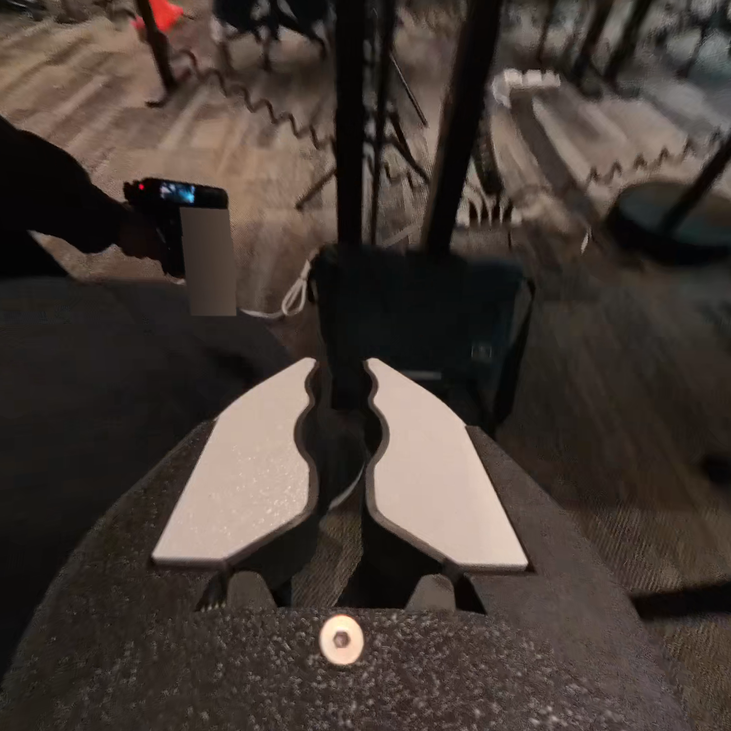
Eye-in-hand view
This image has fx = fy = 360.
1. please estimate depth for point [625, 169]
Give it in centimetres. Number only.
154.6
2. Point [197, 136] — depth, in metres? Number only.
1.726
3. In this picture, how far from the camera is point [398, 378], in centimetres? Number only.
11.6
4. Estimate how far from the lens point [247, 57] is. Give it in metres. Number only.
2.440
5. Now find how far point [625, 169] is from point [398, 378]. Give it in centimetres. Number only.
190.3
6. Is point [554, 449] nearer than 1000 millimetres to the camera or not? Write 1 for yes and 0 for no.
1
